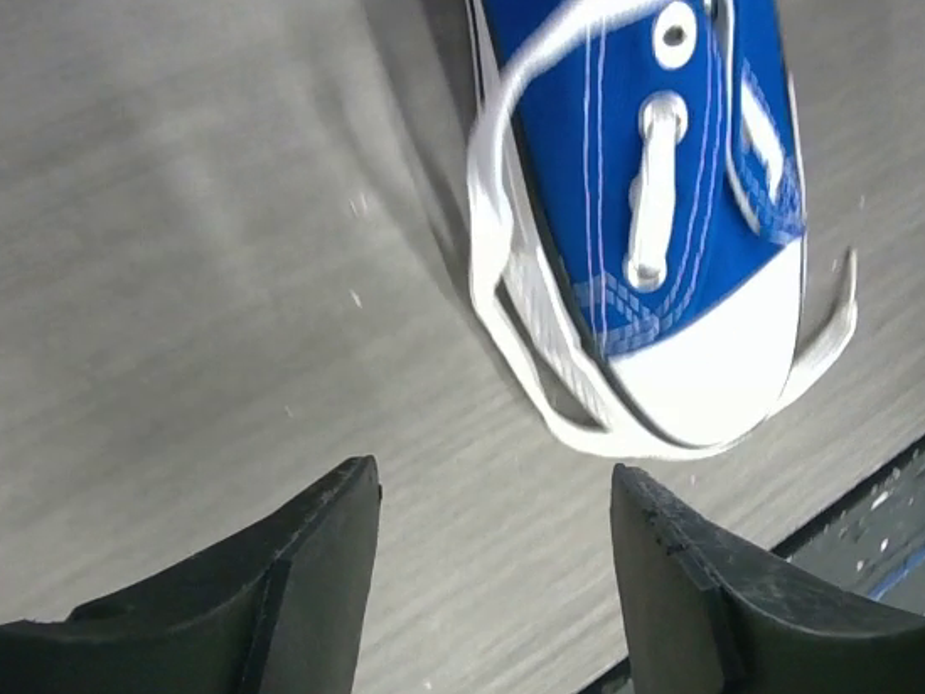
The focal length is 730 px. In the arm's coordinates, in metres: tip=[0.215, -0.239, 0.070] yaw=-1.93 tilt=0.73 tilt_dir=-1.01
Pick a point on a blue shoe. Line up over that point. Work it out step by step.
Blue shoe: pixel (636, 154)
Where the gripper would land: (393, 395)
Error right in the image: about 0.036 m
Error up in the image: about 0.063 m
Image right, in the arm's axes = (cos(yaw), sin(yaw)) = (cos(-1.93), sin(-1.93)) = (-0.352, -0.936)
Image up, in the arm's axes = (-sin(yaw), cos(yaw)) = (0.936, -0.352)
Move = error right * image right + error up * image up = 0.036 * (-0.352, -0.936) + 0.063 * (0.936, -0.352) = (0.046, -0.056) m
Target = tip + move = (0.215, -0.239) + (0.046, -0.056) = (0.261, -0.295) m
Distance to move = sqrt(0.046^2 + (-0.056)^2) = 0.072 m
Lined up before moving (within 0.02 m)? 0.072 >= 0.02, so no
